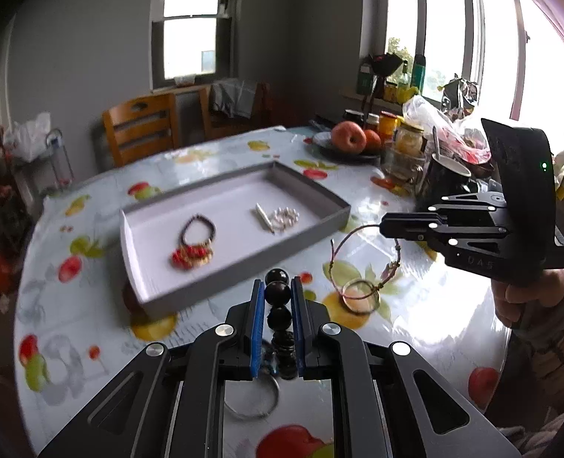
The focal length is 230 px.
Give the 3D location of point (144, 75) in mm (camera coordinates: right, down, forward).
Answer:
(-762, -855, 884)

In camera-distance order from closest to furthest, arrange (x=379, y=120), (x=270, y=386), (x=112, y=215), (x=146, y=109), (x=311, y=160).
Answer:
1. (x=270, y=386)
2. (x=112, y=215)
3. (x=311, y=160)
4. (x=379, y=120)
5. (x=146, y=109)

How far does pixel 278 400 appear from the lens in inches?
5.98

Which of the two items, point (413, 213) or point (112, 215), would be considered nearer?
point (413, 213)

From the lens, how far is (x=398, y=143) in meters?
0.531

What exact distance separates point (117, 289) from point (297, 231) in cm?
25.7

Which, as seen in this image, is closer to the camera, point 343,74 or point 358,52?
point 358,52

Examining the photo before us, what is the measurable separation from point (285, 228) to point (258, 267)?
92 millimetres

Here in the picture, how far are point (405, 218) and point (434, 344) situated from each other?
149 mm

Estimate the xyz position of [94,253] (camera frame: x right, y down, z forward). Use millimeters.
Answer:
(-285, 37, 260)

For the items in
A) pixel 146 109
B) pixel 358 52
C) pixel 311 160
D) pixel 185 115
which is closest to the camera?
pixel 311 160

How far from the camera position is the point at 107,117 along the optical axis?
788 mm

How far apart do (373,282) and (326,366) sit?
0.221m

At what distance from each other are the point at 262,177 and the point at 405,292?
0.319 meters

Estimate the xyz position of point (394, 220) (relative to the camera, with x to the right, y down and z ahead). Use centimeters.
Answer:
(9.7, -0.8, 18.0)

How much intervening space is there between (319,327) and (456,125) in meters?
0.631

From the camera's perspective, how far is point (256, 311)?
90mm

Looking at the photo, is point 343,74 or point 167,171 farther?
point 343,74

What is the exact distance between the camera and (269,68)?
4.098 feet

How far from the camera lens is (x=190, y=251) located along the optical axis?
260 mm

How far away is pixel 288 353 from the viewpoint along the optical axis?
11.1 cm

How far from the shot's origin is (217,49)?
108.8 cm

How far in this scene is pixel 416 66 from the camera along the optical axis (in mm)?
698
